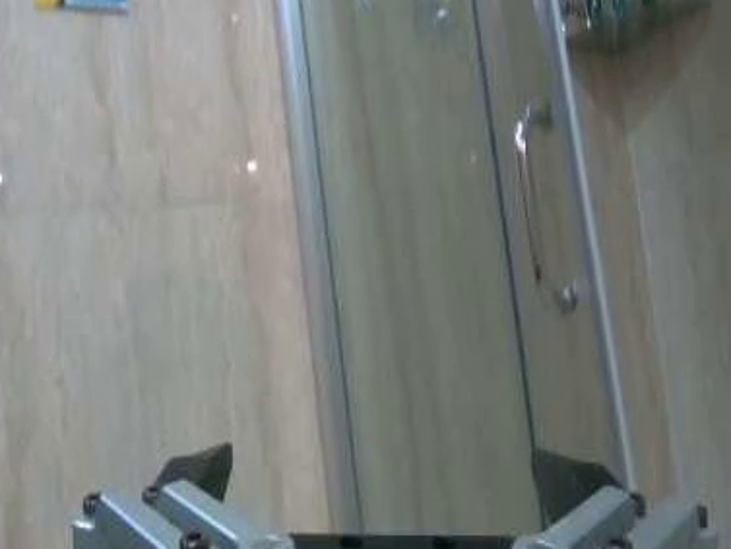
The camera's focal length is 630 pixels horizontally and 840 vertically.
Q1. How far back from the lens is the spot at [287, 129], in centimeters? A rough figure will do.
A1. The spot at [287, 129] sits about 97cm away.

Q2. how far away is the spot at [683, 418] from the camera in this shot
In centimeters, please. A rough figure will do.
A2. It's 134cm away.

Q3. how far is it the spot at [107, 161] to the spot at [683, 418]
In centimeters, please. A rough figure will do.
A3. Estimated: 118cm.

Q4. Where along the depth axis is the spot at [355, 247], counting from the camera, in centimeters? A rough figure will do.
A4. Roughly 91cm from the viewpoint.

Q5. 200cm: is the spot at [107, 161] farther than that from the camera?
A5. no

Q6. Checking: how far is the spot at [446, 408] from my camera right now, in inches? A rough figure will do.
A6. It's about 30in away.

